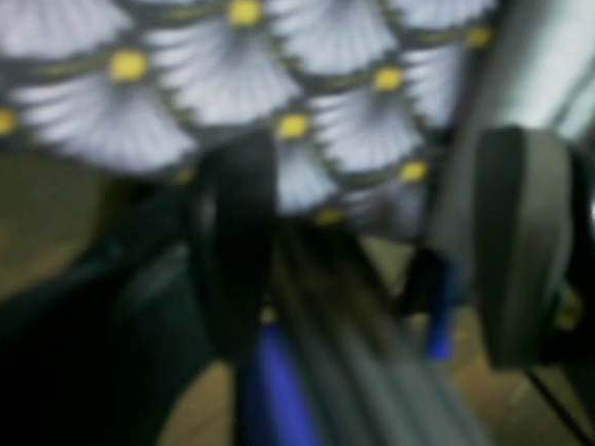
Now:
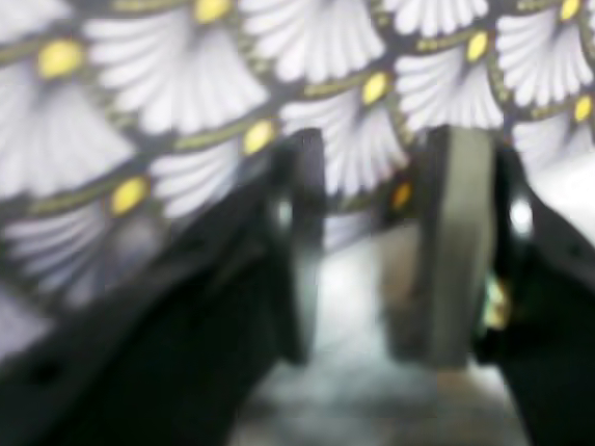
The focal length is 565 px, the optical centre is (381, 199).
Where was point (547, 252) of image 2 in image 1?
on the gripper
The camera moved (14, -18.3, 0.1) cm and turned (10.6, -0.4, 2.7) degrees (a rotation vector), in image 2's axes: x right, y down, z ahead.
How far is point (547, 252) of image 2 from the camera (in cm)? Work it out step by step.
Same point in image 1: it moves with the camera, so can't triangulate
Depth by eye ≈ 8.6 cm
